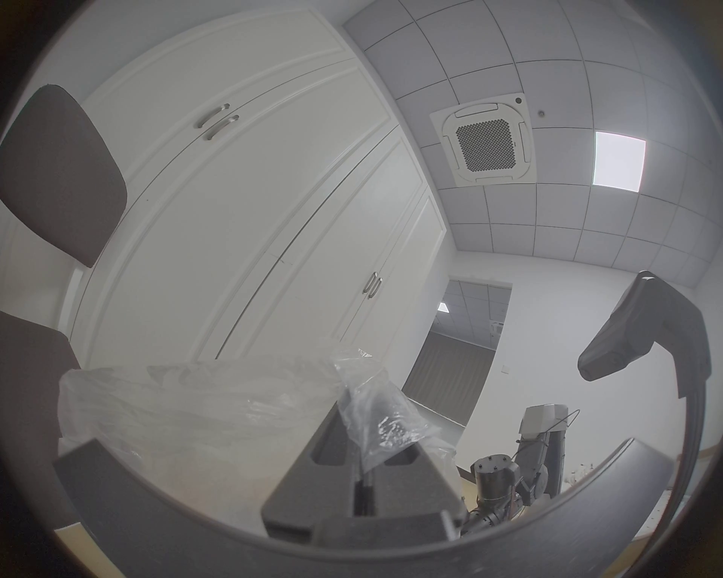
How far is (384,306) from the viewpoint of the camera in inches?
37.18

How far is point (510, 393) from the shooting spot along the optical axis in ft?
5.34

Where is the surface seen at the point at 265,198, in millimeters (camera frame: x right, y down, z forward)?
(-271, -258, 484)

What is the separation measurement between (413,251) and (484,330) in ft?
16.47

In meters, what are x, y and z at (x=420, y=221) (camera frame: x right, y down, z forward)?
(0.332, -0.388, 1.046)

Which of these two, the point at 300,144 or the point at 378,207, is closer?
the point at 300,144

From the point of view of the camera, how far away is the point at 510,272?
2.28 meters

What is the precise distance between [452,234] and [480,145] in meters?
1.49

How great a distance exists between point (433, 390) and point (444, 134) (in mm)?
6381

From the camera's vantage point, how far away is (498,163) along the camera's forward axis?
1.44m

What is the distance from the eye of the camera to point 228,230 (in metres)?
0.43

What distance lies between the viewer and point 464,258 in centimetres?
284.1

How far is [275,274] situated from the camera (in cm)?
54.8

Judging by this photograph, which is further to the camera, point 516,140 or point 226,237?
point 516,140

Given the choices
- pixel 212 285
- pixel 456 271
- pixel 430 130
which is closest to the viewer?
pixel 212 285

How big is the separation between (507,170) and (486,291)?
8.049ft

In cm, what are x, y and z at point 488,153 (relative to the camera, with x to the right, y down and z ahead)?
(120.9, -129.4, 141.0)

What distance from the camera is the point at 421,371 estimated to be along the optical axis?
19.251 ft

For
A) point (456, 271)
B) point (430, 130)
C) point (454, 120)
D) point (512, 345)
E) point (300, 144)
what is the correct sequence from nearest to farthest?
point (300, 144), point (454, 120), point (430, 130), point (512, 345), point (456, 271)

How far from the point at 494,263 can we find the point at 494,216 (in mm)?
748

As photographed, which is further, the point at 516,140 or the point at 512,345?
the point at 512,345

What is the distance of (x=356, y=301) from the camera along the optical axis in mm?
806

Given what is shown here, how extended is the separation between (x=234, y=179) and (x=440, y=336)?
6.96m
